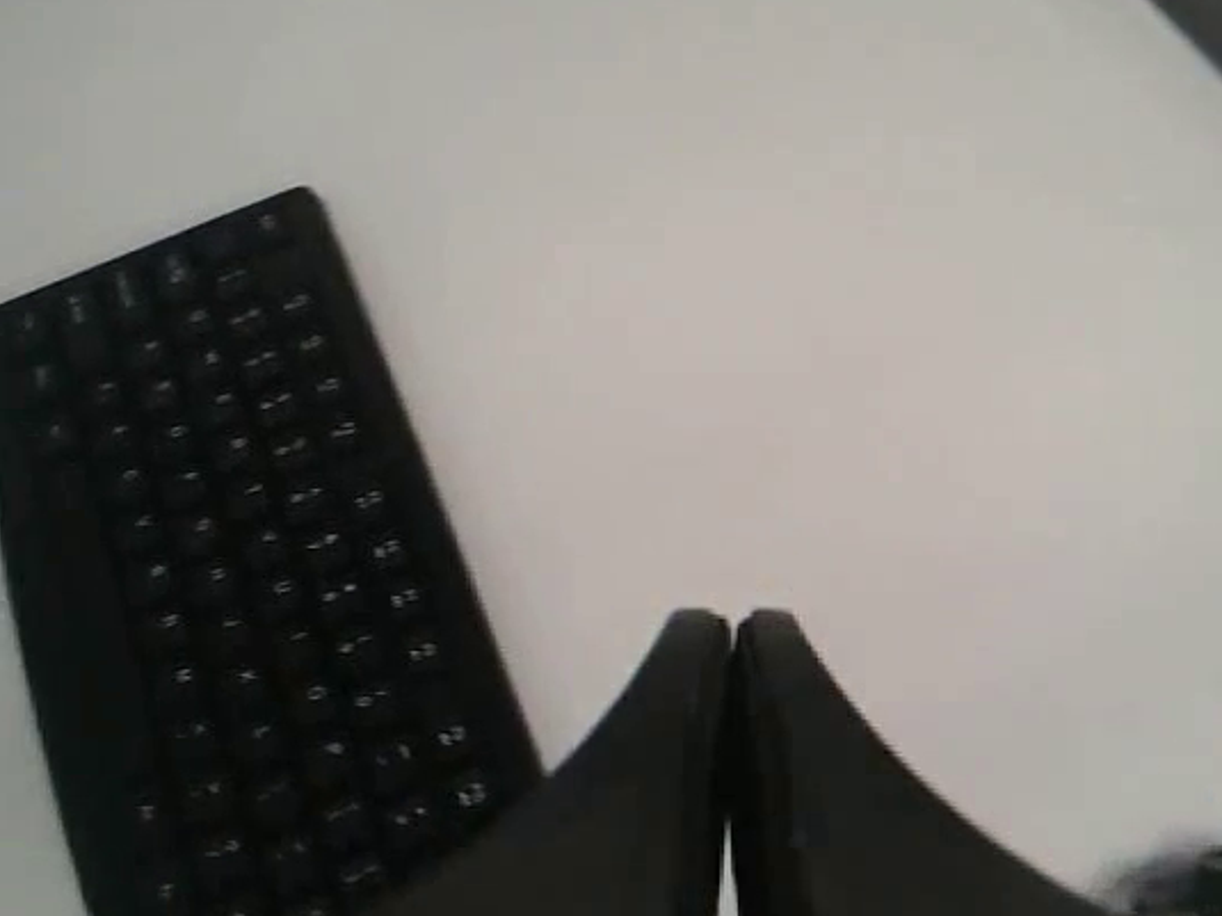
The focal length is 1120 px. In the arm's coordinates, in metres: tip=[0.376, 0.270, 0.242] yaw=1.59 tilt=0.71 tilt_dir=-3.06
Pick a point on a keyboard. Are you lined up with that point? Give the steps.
Keyboard: pixel (279, 716)
Where the gripper would land if it went straight down: (745, 817)
Gap right in the image ≈ -0.146 m
Gap up in the image ≈ 0.029 m
Image right, in the arm's axes = (cos(yaw), sin(yaw)) = (cos(1.59), sin(1.59)) = (-0.019, 1.000)
Image up, in the arm's axes = (-sin(yaw), cos(yaw)) = (-1.000, -0.019)
Move = gap right × image right + gap up × image up = -0.146 × (-0.019, 1.000) + 0.029 × (-1.000, -0.019) = (-0.026, -0.147) m
Target = tip + move = (0.376, 0.270) + (-0.026, -0.147) = (0.350, 0.123) m
Distance to move = √((-0.026)² + (-0.147)²) = 0.149 m
Lined up (within 0.02 m)? 0.149 ≥ 0.02, so no
